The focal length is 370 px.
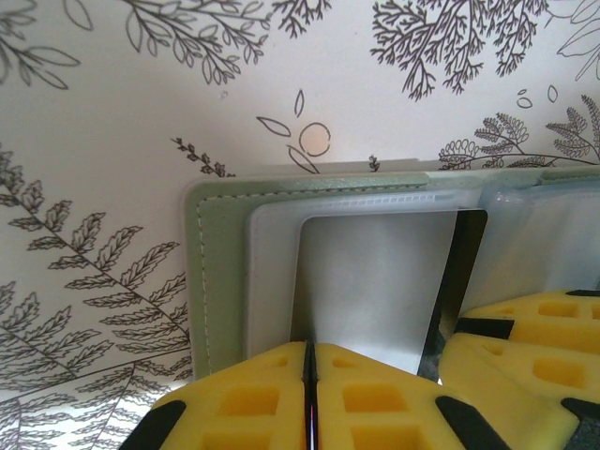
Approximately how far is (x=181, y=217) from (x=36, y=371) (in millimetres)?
45

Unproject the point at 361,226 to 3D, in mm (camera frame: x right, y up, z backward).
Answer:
(14, 0, -88)

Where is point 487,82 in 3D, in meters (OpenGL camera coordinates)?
(0.045, 0.035, -0.090)

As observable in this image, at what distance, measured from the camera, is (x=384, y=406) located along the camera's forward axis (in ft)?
0.23

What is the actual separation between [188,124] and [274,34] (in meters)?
0.02

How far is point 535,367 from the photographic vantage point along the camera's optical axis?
0.290 feet

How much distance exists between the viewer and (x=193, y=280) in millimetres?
81

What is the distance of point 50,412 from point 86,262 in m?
0.04

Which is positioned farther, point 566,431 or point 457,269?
point 457,269

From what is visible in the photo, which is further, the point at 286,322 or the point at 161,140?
the point at 286,322

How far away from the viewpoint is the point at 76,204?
0.214 feet

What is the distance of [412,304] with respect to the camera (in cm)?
10.4

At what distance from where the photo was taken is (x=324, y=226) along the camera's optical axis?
0.08 meters

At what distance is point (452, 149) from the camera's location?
9.4cm

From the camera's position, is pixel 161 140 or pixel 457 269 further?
pixel 457 269

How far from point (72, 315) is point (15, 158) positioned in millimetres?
33

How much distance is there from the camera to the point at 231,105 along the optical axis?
0.07 m

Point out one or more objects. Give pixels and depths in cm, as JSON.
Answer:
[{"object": "grey leaf", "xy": [375, 281], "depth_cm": 9.6}]
